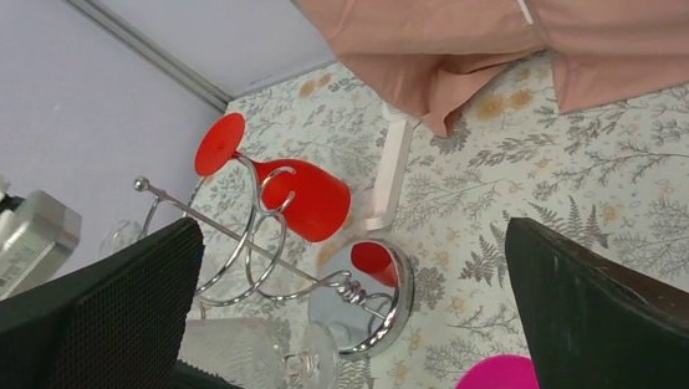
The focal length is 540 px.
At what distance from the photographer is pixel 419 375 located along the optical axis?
1.855 ft

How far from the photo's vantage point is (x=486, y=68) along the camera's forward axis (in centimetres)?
65.5

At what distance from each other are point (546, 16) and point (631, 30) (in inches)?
3.08

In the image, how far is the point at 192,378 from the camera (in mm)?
299

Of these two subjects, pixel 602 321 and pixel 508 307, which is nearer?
pixel 602 321

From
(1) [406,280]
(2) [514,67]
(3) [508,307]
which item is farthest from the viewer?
(2) [514,67]

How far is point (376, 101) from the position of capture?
0.82m

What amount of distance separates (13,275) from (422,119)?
55.6cm

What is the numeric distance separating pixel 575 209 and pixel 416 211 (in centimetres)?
19.4

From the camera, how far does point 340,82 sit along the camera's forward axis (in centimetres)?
89.5

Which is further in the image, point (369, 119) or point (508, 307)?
point (369, 119)

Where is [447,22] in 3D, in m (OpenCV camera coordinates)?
(0.108, -0.180, 0.552)

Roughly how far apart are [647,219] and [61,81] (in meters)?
0.89

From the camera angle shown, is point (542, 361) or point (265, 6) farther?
point (265, 6)

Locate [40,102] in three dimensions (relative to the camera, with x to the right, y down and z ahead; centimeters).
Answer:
(-49.4, -15.0, 87.4)

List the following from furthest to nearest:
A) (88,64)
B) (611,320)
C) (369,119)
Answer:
(88,64)
(369,119)
(611,320)

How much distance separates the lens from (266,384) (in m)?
0.33

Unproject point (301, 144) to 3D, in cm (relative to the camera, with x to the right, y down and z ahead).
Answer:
(-7.0, -8.3, 88.3)

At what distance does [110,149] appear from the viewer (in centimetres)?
95.6

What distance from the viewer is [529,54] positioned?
0.62 meters

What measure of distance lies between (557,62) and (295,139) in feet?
1.45

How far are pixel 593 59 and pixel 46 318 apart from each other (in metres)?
0.59

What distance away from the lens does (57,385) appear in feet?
0.27
